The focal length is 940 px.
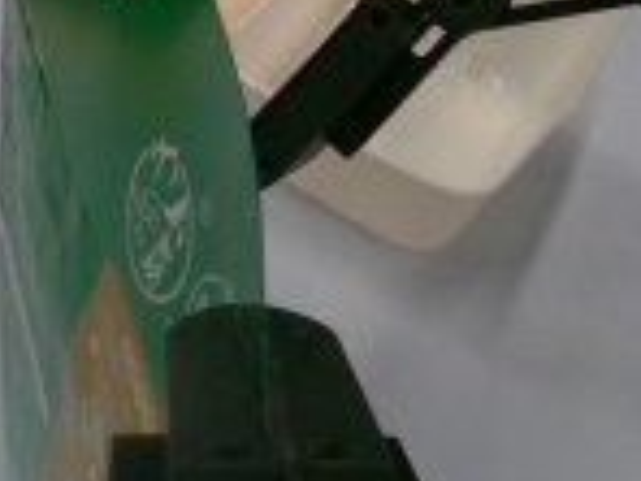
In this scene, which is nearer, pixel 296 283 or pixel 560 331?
pixel 296 283

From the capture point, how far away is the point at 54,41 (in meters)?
0.175

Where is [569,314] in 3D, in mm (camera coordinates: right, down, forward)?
(99, 31, 404)

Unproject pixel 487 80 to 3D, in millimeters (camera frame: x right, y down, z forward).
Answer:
(74, -73, 464)

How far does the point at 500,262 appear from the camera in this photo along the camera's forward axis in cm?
41.0

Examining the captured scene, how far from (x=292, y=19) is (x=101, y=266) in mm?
292

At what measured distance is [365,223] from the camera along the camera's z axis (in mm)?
387

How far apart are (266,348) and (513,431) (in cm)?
28.0

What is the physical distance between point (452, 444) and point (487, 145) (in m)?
0.152

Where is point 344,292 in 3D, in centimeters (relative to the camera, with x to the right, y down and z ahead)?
(0.8, 2.1, 37.6)

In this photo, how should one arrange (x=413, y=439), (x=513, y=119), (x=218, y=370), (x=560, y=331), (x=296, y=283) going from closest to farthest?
1. (x=218, y=370)
2. (x=413, y=439)
3. (x=296, y=283)
4. (x=560, y=331)
5. (x=513, y=119)

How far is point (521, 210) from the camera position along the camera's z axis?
1.419 ft

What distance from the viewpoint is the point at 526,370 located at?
14.99 inches

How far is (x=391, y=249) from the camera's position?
0.396m

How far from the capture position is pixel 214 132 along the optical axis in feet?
0.359

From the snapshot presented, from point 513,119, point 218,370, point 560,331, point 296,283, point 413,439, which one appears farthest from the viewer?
point 513,119

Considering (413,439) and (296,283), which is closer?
(413,439)

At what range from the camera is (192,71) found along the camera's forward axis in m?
0.114

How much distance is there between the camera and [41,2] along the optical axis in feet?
0.590

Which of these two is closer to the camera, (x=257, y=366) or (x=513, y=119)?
(x=257, y=366)

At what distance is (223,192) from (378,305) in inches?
10.83

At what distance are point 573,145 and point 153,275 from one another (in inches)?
14.26

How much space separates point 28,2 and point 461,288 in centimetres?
24.8
